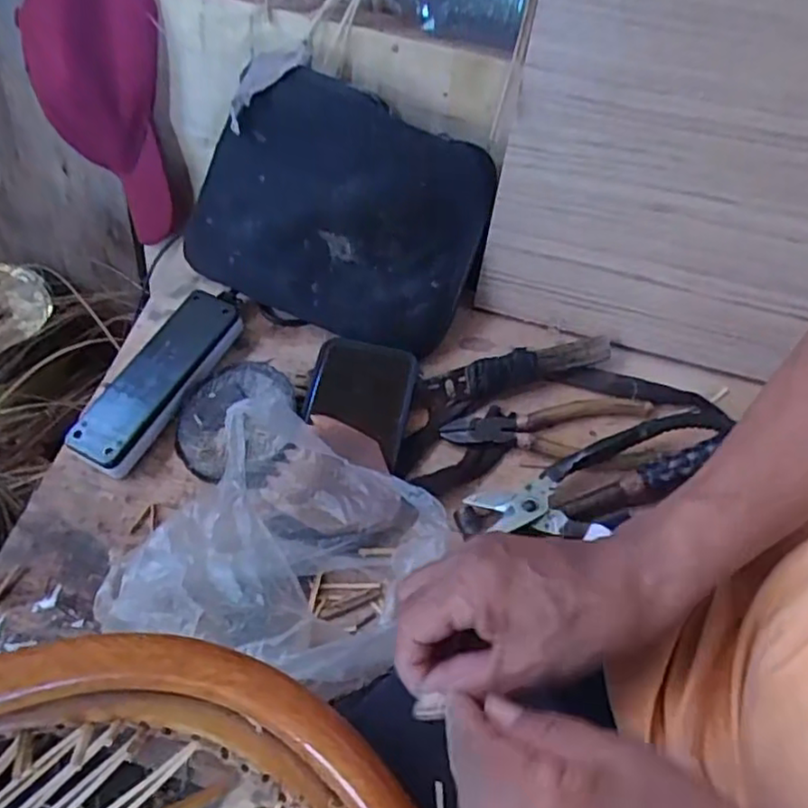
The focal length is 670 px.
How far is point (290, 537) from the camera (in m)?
0.39
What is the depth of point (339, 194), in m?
0.52
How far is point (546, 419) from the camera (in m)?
0.52
